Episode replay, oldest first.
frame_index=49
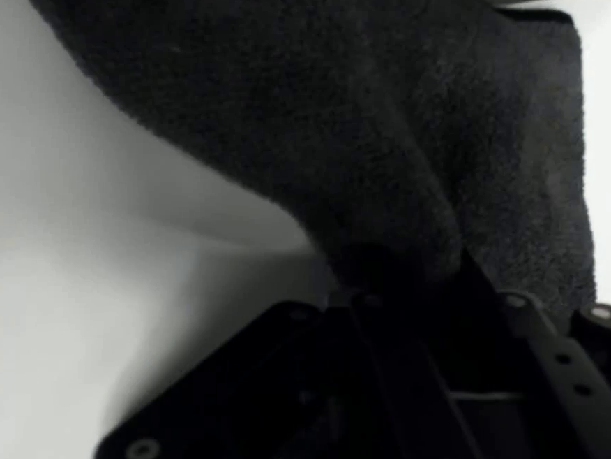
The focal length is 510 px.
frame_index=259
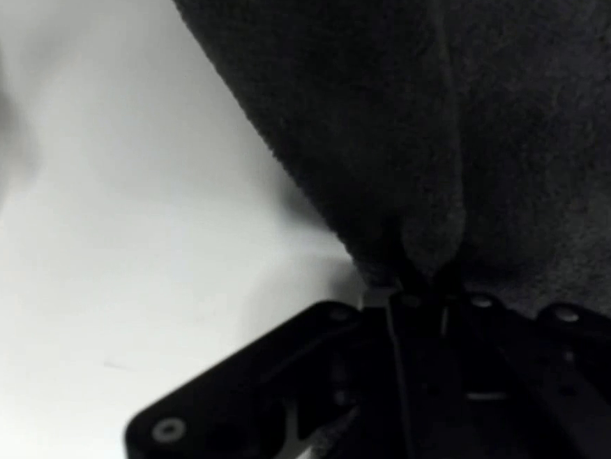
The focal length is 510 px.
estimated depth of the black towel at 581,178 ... 15cm.
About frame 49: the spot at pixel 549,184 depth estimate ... 16cm.
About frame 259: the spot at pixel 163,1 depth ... 15cm.
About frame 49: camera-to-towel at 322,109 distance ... 13cm.
